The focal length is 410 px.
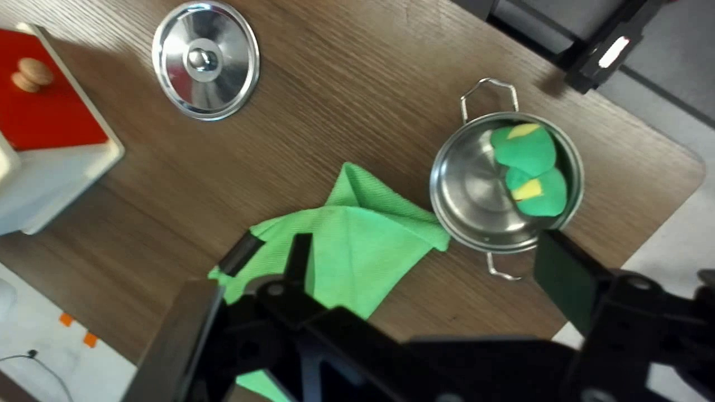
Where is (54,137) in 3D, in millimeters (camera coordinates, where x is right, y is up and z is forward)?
(-250, 53, 338)

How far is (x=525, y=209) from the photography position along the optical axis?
29.8 centimetres

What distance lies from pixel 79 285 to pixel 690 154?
1.858 ft

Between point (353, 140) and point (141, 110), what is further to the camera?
point (141, 110)

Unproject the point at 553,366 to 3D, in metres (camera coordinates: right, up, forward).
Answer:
(0.044, -0.037, 0.091)

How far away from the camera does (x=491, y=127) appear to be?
307 millimetres

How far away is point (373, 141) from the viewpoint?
0.335 meters

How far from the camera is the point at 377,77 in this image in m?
0.325

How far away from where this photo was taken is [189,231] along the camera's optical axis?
1.296 ft

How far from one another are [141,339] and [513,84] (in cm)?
43.2

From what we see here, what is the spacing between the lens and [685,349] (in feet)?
0.391

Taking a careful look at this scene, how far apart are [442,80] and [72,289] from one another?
1.432ft

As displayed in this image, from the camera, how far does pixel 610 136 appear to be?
29.4 centimetres

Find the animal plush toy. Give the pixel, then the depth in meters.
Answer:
(528, 153), 0.275 meters

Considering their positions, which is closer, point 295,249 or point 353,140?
point 295,249

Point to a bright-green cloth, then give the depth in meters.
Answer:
(357, 246), 0.342 meters

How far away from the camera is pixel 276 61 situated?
1.127ft

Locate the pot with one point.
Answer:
(469, 184)

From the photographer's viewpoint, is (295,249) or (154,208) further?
(154,208)

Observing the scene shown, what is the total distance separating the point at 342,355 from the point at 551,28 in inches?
11.49
